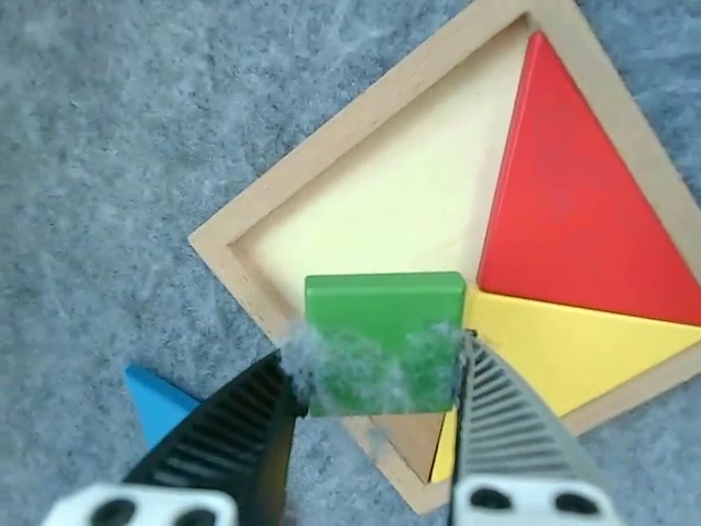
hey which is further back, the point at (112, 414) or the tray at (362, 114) point at (112, 414)
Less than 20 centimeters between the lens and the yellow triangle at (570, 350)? yes
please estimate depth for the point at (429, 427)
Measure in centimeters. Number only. 15.9
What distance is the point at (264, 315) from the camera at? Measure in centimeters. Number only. 15.4
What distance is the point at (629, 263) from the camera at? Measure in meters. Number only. 0.134
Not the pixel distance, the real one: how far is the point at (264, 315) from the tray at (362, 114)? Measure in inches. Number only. 2.6
